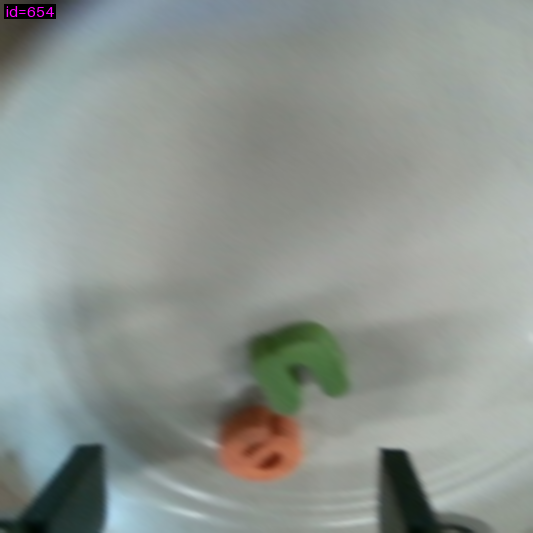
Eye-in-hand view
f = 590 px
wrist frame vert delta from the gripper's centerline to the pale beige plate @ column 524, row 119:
Up by 9.5 centimeters
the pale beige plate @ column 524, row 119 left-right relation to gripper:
Right
